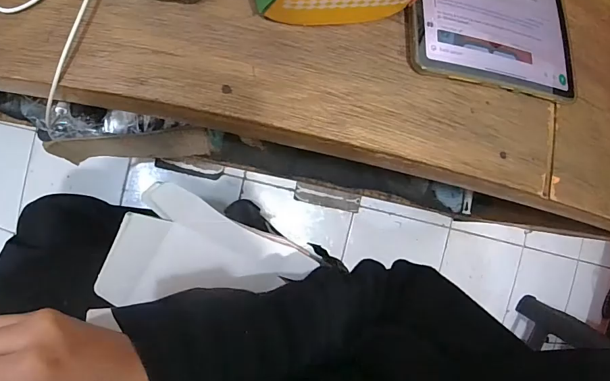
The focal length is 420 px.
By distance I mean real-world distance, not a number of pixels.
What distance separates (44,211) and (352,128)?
0.40 meters

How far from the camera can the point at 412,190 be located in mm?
988

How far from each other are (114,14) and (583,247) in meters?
1.59

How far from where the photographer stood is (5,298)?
1.192ft

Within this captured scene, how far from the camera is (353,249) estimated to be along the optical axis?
1.10 meters

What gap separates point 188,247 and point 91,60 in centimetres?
18.0

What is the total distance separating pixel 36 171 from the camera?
3.115ft

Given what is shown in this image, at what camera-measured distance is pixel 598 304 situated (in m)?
1.29

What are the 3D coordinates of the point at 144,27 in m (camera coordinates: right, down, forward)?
(-0.108, -0.114, 0.255)

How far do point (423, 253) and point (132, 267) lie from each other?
936 mm

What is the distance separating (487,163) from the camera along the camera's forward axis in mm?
300

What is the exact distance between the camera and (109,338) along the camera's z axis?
0.18 meters

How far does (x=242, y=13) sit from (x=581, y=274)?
1515 millimetres

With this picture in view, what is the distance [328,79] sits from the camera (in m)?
0.28

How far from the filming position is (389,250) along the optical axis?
111.5 cm

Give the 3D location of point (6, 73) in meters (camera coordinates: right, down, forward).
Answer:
(-0.217, -0.088, 0.238)

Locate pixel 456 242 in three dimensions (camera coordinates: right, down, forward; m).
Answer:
(0.457, 0.151, 1.175)
